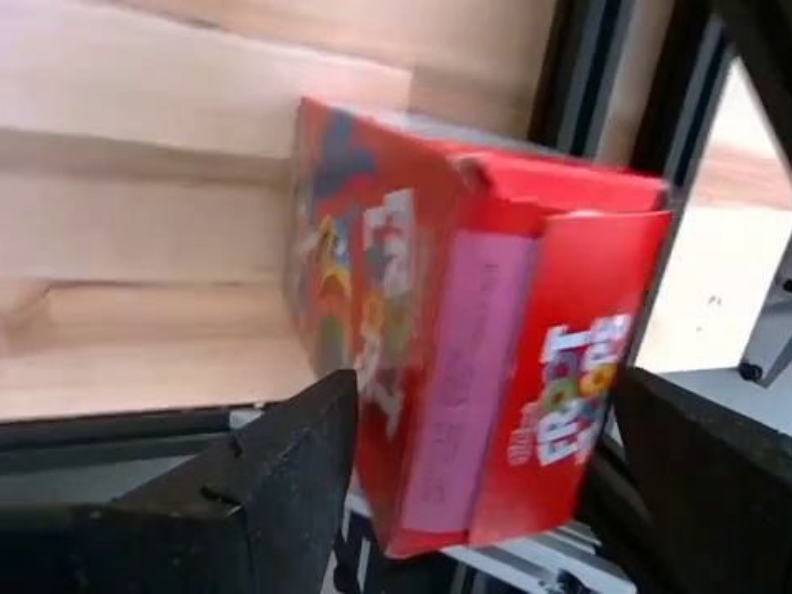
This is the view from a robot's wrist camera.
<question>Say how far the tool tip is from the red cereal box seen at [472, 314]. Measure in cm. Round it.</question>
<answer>3 centimetres</answer>
